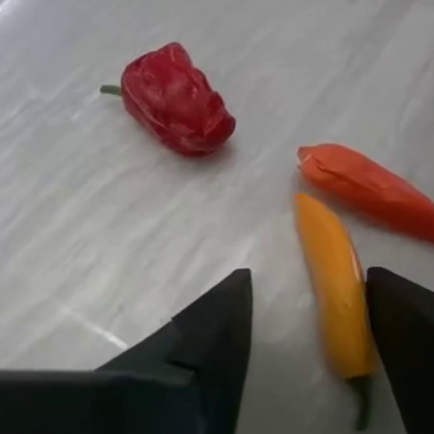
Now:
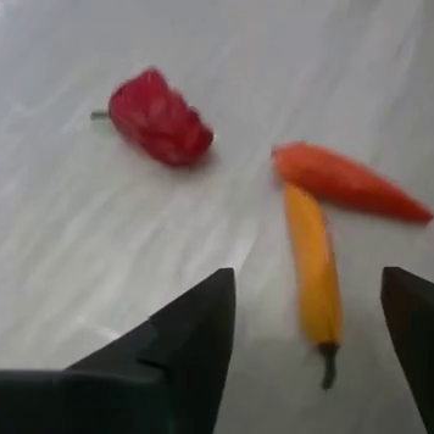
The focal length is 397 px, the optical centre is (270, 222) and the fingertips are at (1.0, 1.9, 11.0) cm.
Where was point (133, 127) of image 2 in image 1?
[146, 106]
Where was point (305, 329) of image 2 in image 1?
[329, 358]
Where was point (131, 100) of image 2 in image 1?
[147, 75]
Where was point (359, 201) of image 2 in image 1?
[390, 217]
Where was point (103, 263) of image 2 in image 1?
[94, 255]
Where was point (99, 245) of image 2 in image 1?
[92, 235]
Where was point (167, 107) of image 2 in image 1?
[188, 87]
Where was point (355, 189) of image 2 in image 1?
[388, 202]
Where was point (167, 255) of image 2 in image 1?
[169, 253]
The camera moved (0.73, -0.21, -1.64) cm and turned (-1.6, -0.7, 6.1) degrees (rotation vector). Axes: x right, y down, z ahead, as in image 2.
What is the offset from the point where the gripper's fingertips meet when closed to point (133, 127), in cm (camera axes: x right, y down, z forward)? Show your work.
Same point in image 1: (146, 106)
Lens distortion: small
Corrected for the turn = (146, 106) rotated by (1.6, 0.7, -6.1) degrees = (138, 108)
Parallax in y = 108 − 127 = -19 px
Pixels from centre = 108 − 222 = -114 px
Depth = (focal length × move down − pixels from centre × move ahead) / parallax = (397 × (-0.21) − (-114) × (-1.64)) / (-19) = (-83.37 − 186.96) / (-19) = -270.33 / (-19) = 14.2 cm
Right of the camera = (x − centre x) × depth / focal length = (133 − 270) × 14.2 / 397 = -4.9 cm
Down from the camera = (y − centre y) × depth / focal length = (127 − 222) × 14.2 / 397 = -3.4 cm
From the fingertips = (right, down, depth) − fingertips = (-4.9, -3.4, 14.2) − (1.0, 1.9, 11.0) = (-5.9, -5.3, 3.2) cm
Between the fingers? no
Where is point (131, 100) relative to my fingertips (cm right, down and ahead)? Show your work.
Same point in image 1: (147, 75)
Lens distortion: small
Corrected for the turn = (147, 75) rotated by (1.6, 0.7, -6.1) degrees = (135, 77)
Parallax in y = 77 − 100 = -23 px
Pixels from centre = 77 − 222 = -145 px
Depth = (focal length × move down − pixels from centre × move ahead) / parallax = (397 × (-0.21) − (-145) × (-1.64)) / (-23) = (-83.37 − 237.8) / (-23) = -321.17 / (-23) = 14.0 cm
Right of the camera = (x − centre x) × depth / focal length = (131 − 270) × 14.0 / 397 = -4.9 cm
Down from the camera = (y − centre y) × depth / focal length = (100 − 222) × 14.0 / 397 = -4.3 cm
From the fingertips = (right, down, depth) − fingertips = (-4.9, -4.3, 14.0) − (1.0, 1.9, 11.0) = (-5.9, -6.2, 3.0) cm
Between the fingers? no
